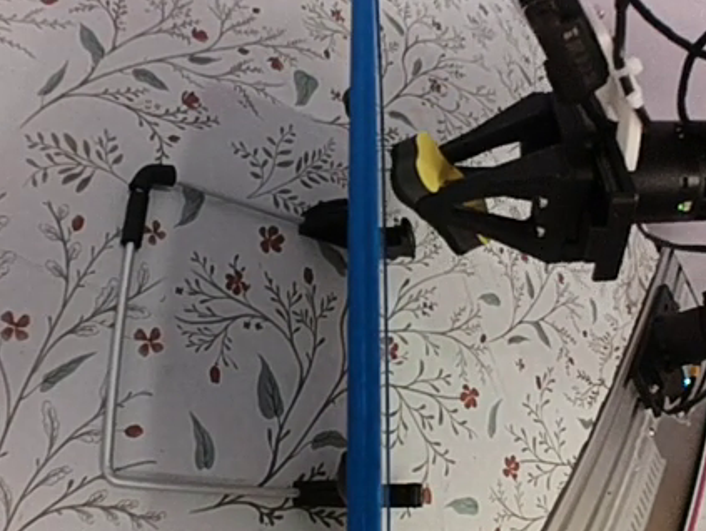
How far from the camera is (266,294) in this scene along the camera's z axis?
0.297 meters

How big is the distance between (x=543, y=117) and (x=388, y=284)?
0.140 meters

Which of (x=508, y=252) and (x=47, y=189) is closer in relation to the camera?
(x=47, y=189)

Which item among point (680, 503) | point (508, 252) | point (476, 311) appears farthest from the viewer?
point (680, 503)

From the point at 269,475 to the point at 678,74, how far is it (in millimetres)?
685

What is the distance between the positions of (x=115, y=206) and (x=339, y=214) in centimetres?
12.9

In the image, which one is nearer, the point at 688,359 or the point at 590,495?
the point at 590,495

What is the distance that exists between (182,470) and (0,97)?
199 millimetres

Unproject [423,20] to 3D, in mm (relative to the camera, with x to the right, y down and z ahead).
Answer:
(66, -233, 505)

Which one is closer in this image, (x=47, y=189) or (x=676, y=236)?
(x=47, y=189)

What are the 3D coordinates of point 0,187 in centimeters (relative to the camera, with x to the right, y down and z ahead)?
(-16.0, -3.7, 22.4)

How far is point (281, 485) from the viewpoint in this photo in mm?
263

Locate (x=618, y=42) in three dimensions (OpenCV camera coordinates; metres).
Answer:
(0.108, -0.093, 0.205)

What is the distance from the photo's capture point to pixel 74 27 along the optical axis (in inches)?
10.76

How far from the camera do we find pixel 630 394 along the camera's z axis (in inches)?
20.26

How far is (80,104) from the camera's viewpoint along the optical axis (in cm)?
26.3

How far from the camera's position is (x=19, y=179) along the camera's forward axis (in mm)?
231

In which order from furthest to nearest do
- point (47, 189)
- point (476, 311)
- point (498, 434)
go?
point (476, 311), point (498, 434), point (47, 189)

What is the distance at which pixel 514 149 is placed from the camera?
497 millimetres

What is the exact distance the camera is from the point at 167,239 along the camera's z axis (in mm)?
271

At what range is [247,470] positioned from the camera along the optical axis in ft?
0.836

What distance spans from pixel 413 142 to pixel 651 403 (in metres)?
0.422

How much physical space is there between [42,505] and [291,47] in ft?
1.044
